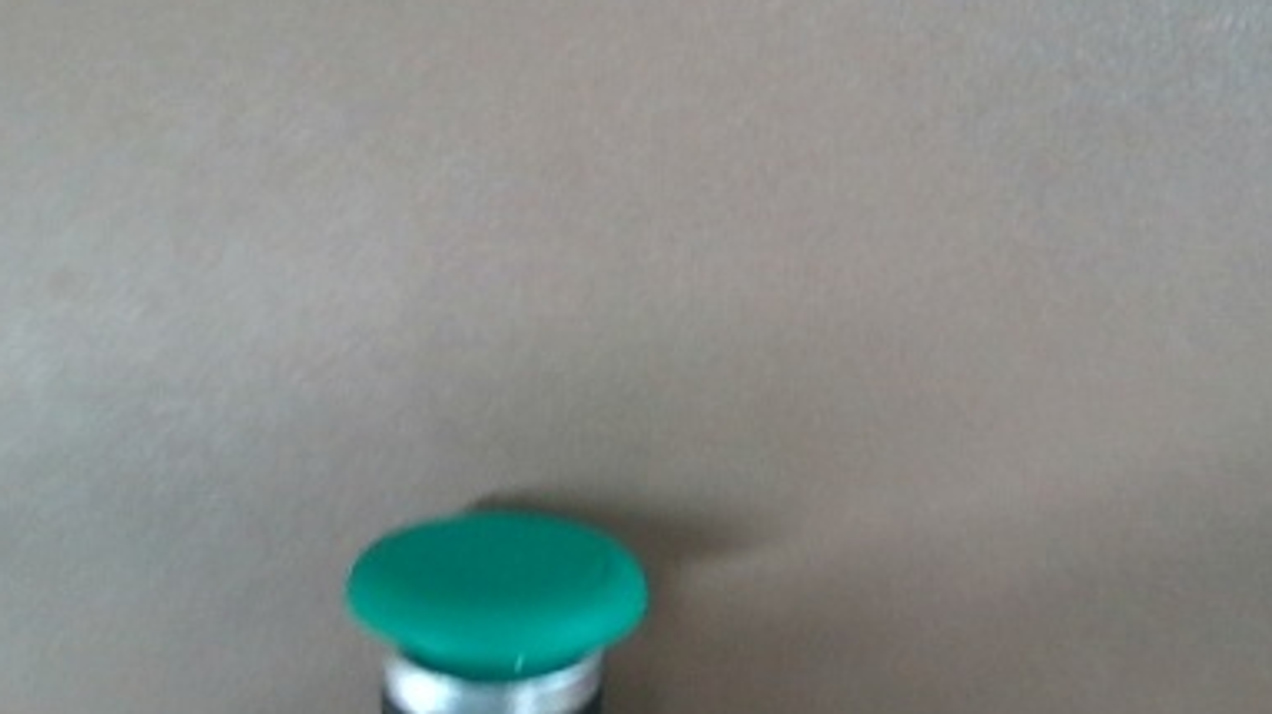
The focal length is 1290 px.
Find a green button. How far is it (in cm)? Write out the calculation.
Position in the image: (489, 596)
Edge pixels: (347, 596), (645, 596)
Size in the image = 645 - 347 = 298 px
Real size ≈ 3.8 cm
Depth = focal length * real size / size in the image = 1290 * 3.8 / 298 = 16.4 cm
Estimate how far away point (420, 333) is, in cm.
18.3
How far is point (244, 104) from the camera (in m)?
0.18
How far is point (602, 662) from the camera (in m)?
0.17
